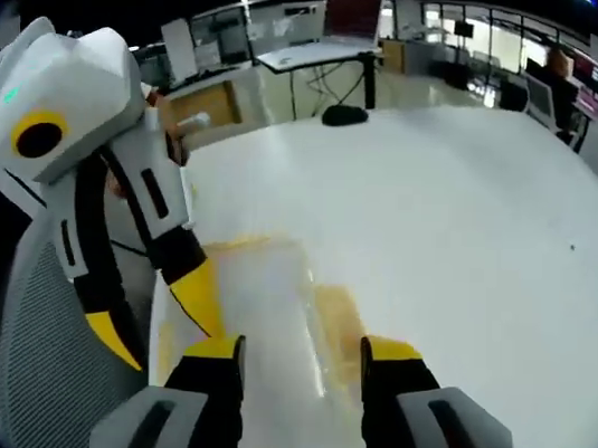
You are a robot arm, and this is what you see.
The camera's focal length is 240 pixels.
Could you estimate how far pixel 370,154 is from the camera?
around 0.36 m
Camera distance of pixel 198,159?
around 0.46 m
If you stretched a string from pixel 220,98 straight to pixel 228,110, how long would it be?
around 0.12 m
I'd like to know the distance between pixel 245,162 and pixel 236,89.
around 1.72 m
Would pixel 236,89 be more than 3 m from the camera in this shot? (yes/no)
no
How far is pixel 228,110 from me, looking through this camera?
around 1.70 m
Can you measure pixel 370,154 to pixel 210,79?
around 1.56 m
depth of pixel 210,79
around 1.38 m
